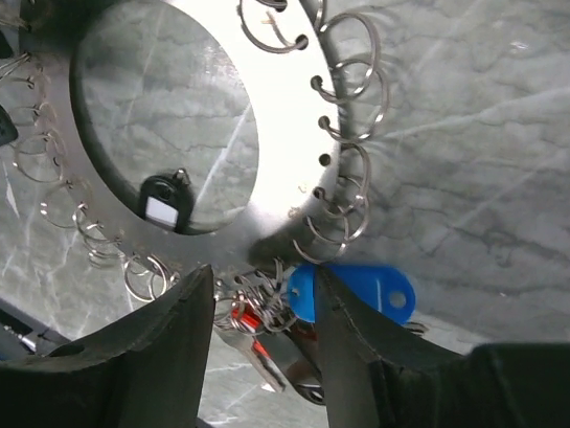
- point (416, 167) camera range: 4.8 inches
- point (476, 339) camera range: 5.6 inches
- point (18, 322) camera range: 12.8 inches
